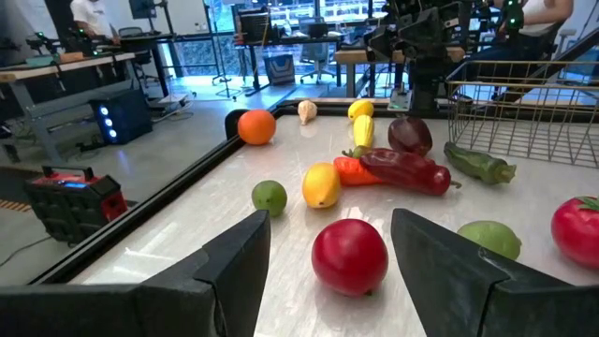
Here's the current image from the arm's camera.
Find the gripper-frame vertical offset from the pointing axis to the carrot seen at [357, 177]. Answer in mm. The up/down move of the end effector in its own frame that lines it up with the carrot seen at [357, 177] is 102 mm down.
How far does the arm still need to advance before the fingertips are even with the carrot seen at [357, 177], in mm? The carrot seen at [357, 177] is 313 mm ahead.
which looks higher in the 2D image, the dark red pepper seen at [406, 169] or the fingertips The dark red pepper seen at [406, 169] is higher in the 2D image.
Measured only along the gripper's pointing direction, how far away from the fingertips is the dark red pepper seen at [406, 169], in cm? 28.8 cm more.
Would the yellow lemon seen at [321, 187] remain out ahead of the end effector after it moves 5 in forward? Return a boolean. true
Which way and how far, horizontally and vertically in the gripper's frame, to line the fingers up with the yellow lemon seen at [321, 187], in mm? It's 13 mm right and 96 mm down in the gripper's frame.
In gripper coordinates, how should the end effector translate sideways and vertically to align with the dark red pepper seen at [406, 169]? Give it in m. Shift 0.129 m right and 0.082 m down.
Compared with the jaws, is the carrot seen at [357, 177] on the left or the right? Right, that's it.
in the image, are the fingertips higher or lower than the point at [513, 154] The fingertips are lower in the image.
